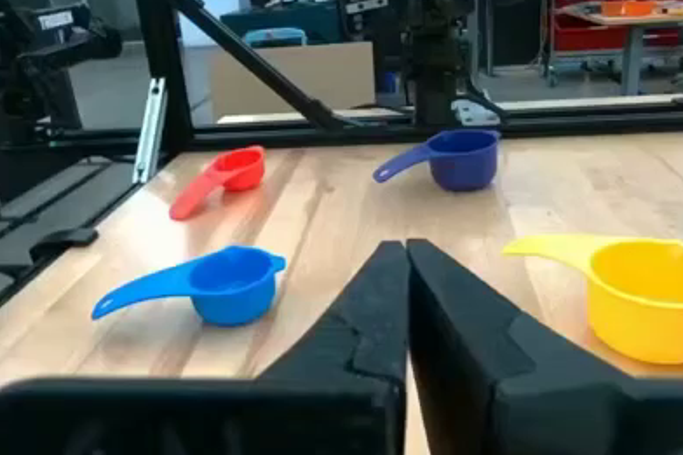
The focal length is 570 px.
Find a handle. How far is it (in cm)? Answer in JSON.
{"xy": [159, 285], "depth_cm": 40.3}
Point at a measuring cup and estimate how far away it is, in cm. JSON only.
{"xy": [650, 312], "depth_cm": 31.3}
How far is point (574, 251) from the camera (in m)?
0.373
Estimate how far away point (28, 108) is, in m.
0.798
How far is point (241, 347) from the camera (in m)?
0.379
